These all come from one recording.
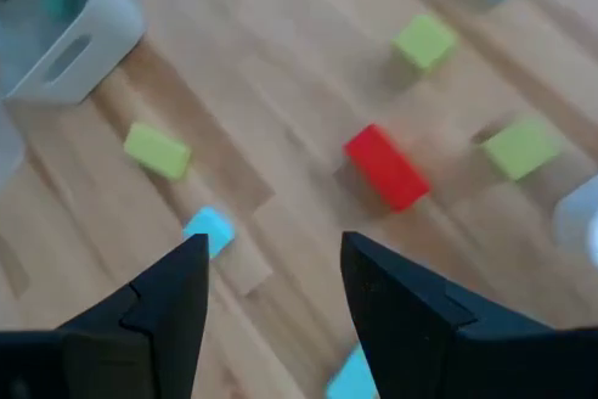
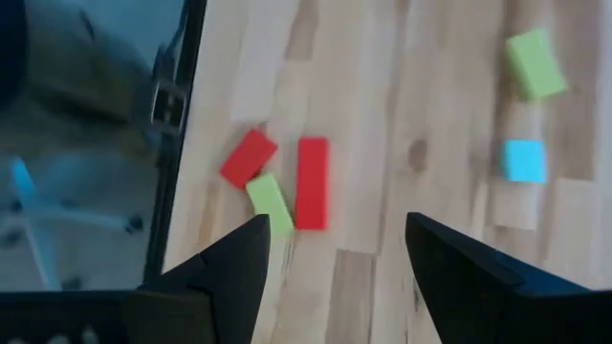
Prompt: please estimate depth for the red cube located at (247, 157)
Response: 32.2 cm

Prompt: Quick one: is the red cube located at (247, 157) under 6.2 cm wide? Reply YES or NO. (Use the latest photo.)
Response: YES

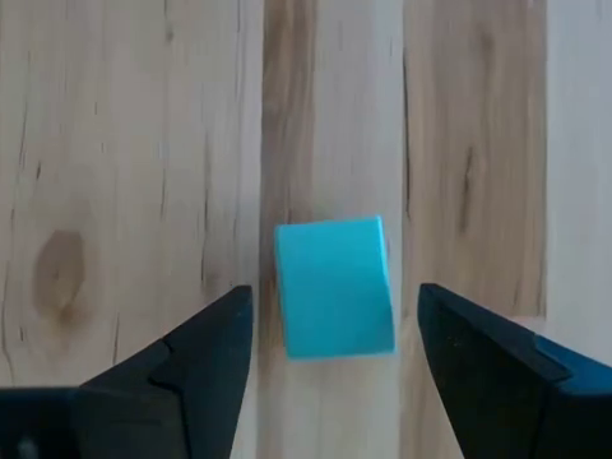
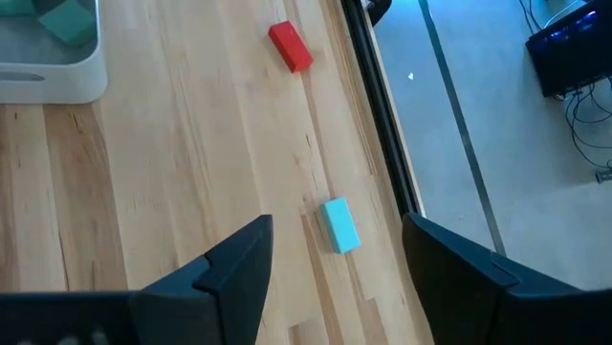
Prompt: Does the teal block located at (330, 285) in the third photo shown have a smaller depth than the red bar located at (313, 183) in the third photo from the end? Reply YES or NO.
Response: YES

